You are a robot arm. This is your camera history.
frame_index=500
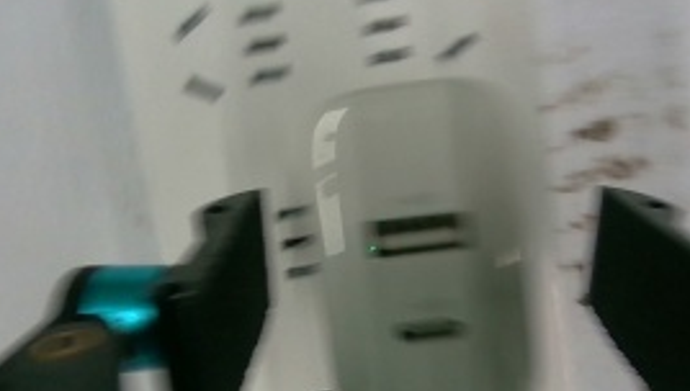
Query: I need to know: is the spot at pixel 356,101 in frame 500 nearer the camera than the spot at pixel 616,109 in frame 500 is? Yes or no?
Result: yes
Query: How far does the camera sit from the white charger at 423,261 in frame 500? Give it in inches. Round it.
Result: Estimated at 5 inches.
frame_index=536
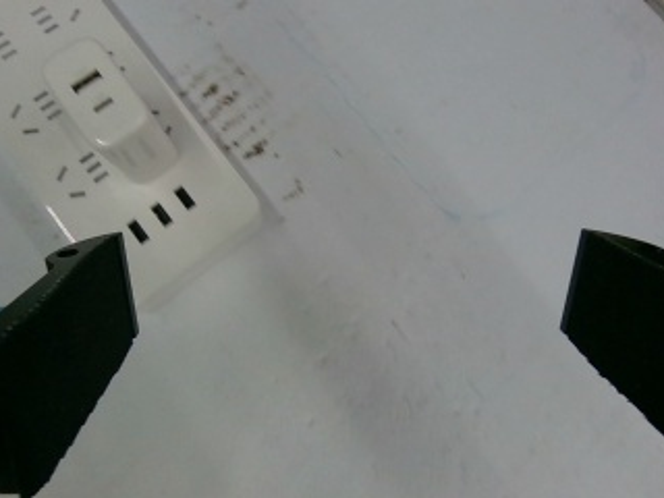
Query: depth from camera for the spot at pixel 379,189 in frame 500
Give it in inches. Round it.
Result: It's 5 inches away.
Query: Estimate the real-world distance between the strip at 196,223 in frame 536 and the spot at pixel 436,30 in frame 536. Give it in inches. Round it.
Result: I'd say 8 inches.
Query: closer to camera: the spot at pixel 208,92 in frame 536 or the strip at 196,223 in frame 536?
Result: Should be the strip at 196,223 in frame 536.
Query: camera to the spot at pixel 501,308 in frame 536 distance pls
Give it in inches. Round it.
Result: About 10 inches from the camera.
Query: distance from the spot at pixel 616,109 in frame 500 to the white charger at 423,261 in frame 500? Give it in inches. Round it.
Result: Somewhere around 3 inches.
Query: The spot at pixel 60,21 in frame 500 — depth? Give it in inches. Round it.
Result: Somewhere near 6 inches.
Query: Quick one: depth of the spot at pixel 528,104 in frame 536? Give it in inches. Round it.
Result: It's about 11 inches away.
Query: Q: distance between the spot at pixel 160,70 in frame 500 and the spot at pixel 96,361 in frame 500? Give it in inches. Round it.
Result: Around 3 inches.
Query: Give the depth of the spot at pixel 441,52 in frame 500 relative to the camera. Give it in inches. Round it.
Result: It's roughly 5 inches from the lens.
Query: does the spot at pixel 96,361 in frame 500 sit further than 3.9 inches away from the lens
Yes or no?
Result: no
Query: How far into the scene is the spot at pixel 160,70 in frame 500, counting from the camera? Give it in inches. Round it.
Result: Close to 5 inches.
